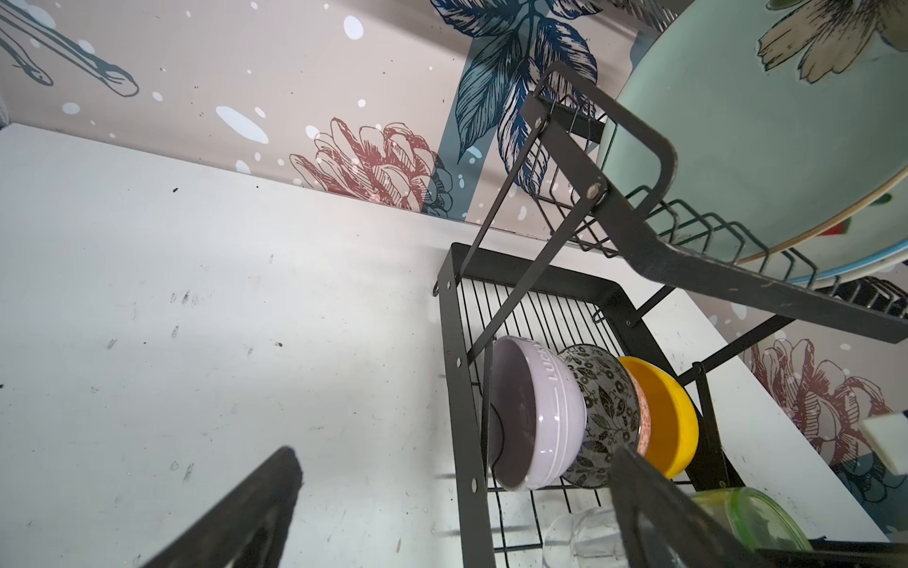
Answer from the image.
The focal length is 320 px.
### How far away does the dish rack at (584,318) sit from the point where this was shot?
Close to 0.491 metres.

### Sideways distance, fingertips to the yellow bowl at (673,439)?
From here, 0.193 metres to the right.

### Please report the left/right offset of the dish rack at (584,318) from the gripper.
0.209 metres to the right, roughly.

### how much further forward from fingertips to the yellow bowl
0.123 metres ahead.

